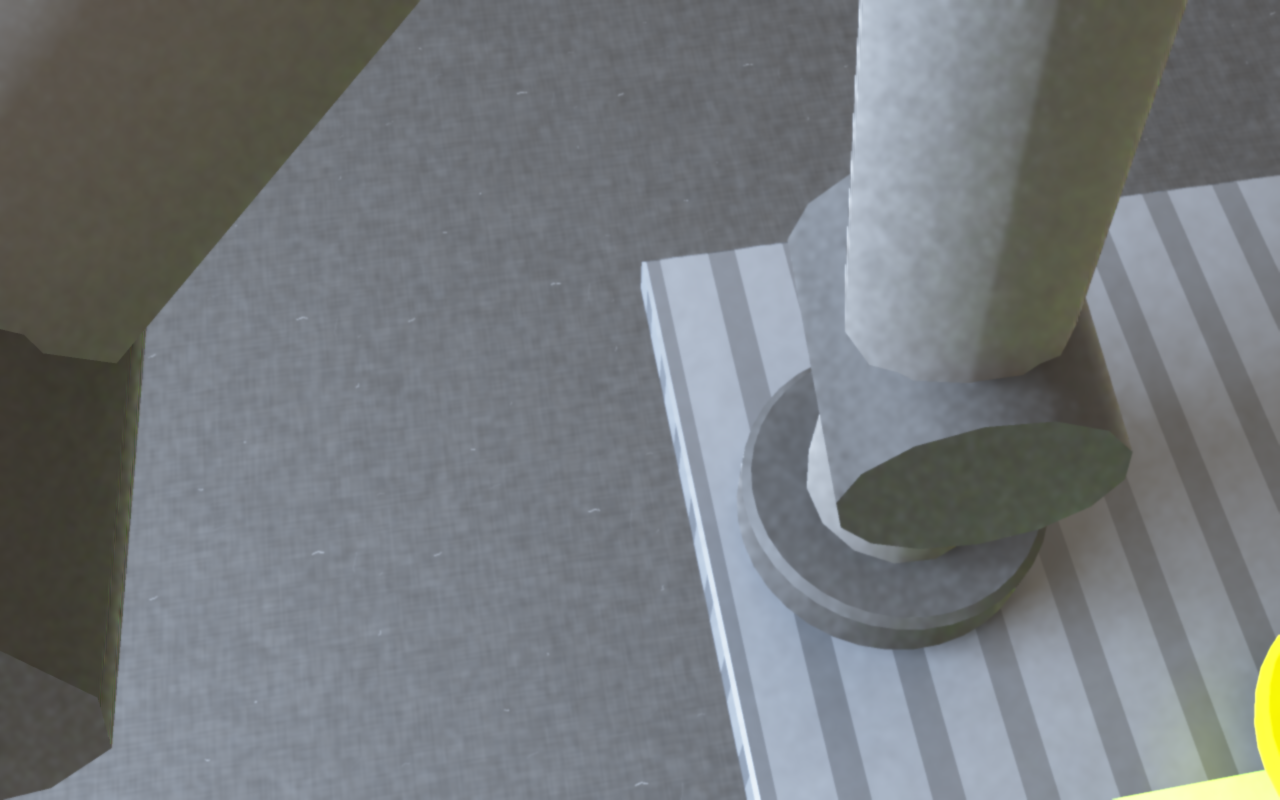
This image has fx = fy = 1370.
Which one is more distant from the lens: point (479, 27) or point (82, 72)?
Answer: point (479, 27)
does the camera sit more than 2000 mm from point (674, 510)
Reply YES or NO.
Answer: NO
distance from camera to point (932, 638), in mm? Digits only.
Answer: 598
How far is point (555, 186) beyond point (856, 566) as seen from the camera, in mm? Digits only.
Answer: 1074
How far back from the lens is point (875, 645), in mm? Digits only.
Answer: 605
